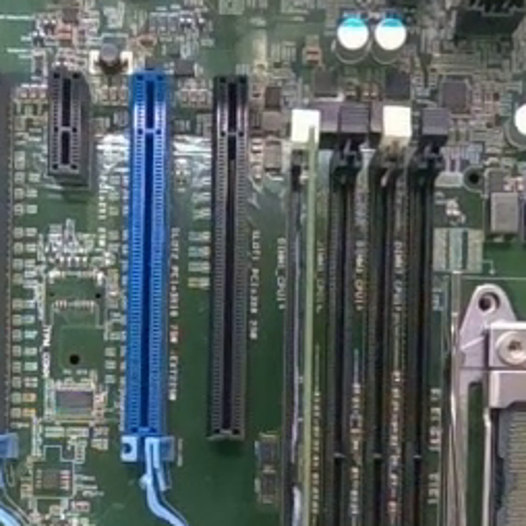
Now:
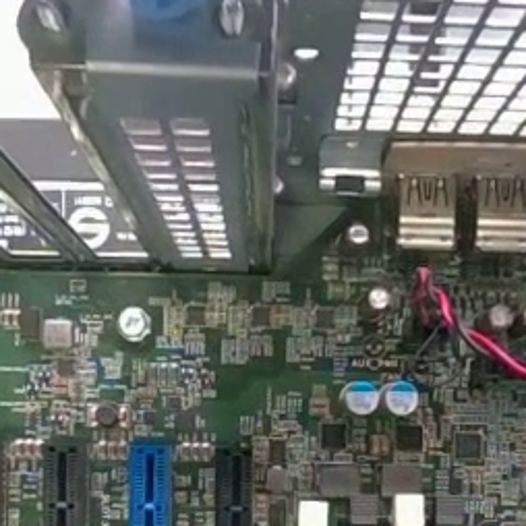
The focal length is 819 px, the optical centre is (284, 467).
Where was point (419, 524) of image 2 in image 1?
[406, 135]
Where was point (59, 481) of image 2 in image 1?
[63, 107]
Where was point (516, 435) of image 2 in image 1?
[500, 85]
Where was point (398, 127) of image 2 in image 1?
out of view
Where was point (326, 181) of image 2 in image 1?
out of view
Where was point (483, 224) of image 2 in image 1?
out of view
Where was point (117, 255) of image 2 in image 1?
out of view
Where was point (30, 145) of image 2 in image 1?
out of view
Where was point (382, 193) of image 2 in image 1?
out of view
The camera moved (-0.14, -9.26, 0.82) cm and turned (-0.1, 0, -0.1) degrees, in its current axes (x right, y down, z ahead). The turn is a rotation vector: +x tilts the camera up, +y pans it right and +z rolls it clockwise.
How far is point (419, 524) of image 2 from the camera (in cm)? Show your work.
Same point in image 1: (406, 135)
Lens distortion: small
Without the rotation = (406, 135) rotated by (0.1, 0, 0.1) degrees = (407, 134)
Shift in y = 134 - 524 = -390 px
Pixels from centre = 134 - 467 = -333 px
Depth = (focal length * move down - pixels from centre * move ahead) / shift = (819 * (-9.26) - (-333) * 0.82) / (-390) = (-7583.94 - (-273.06)) / (-390) = -7310.88 / (-390) = 18.7 cm
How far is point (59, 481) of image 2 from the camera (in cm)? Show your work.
Same point in image 1: (63, 107)
Lens distortion: small
Without the rotation = (63, 107) rotated by (0.1, 0, 0.1) degrees = (63, 105)
Shift in y = 105 - 481 = -376 px
Pixels from centre = 105 - 467 = -362 px
Depth = (focal length * move down - pixels from centre * move ahead) / shift = (819 * (-9.26) - (-362) * 0.82) / (-376) = (-7583.94 - (-296.84)) / (-376) = -7287.1 / (-376) = 19.4 cm
